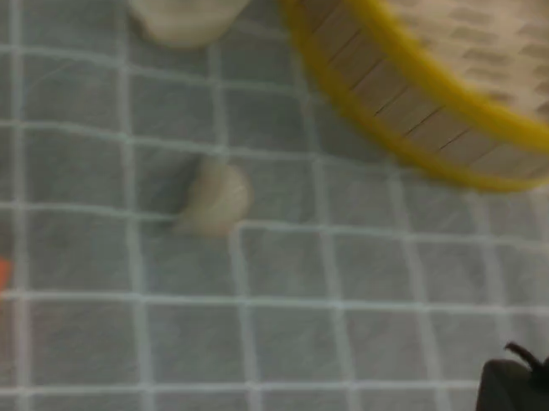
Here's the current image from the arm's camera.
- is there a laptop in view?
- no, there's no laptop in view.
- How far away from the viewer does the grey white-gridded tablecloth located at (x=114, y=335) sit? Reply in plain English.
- I'd say 315 millimeters.
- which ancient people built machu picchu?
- the inca built machu picchu in the 15th century.
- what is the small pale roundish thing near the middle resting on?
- it's resting on a grey cloth with a white grid pattern.
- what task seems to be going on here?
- maybe picking up small pale items from the cloth
